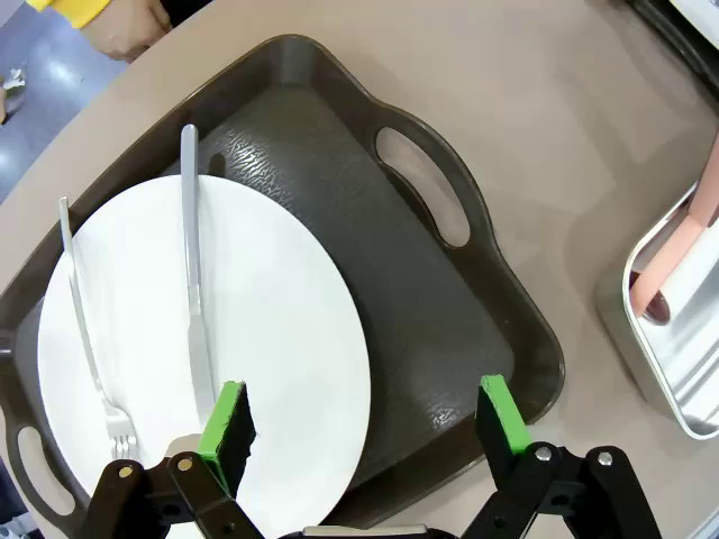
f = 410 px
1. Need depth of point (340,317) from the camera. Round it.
I'd say 9 in.
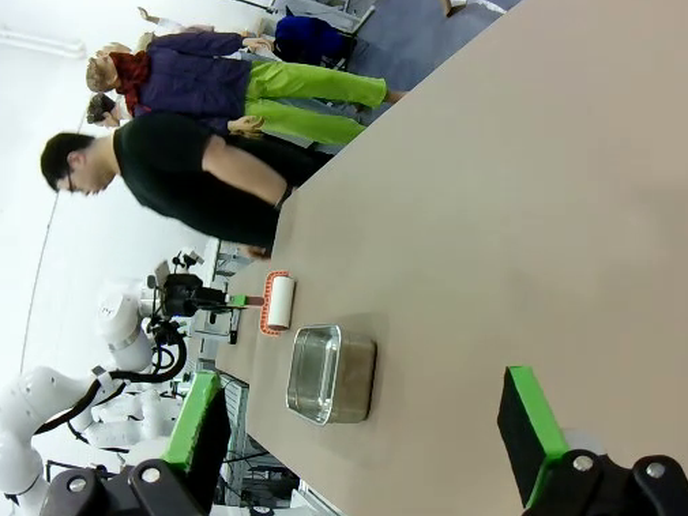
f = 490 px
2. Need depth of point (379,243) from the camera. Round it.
I'd say 27 in.
